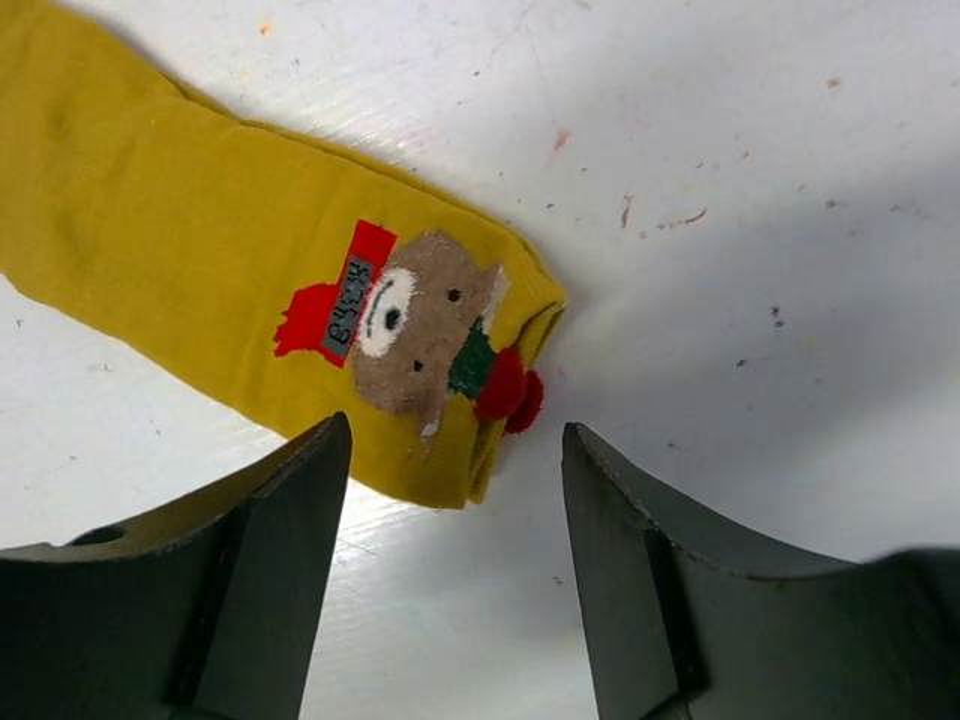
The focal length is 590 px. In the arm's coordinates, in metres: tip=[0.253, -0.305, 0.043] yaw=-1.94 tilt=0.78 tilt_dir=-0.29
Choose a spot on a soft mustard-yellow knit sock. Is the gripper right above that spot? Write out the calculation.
Soft mustard-yellow knit sock: pixel (308, 284)
Spot straight below the gripper: (457, 427)
Error right in the picture ~ -0.046 m
Error up in the picture ~ 0.038 m
Picture right, in the arm's axes = (cos(yaw), sin(yaw)) = (cos(-1.94), sin(-1.94)) = (-0.361, -0.933)
Picture up, in the arm's axes = (-sin(yaw), cos(yaw)) = (0.933, -0.361)
Move = error right * picture right + error up * picture up = -0.046 * (-0.361, -0.933) + 0.038 * (0.933, -0.361) = (0.052, 0.029) m
New position = tip + move = (0.253, -0.305) + (0.052, 0.029) = (0.305, -0.276) m
Length of the move = sqrt(0.052**2 + 0.029**2) = 0.060 m
Lined up (within 0.02 m)? 0.060 >= 0.02, so no
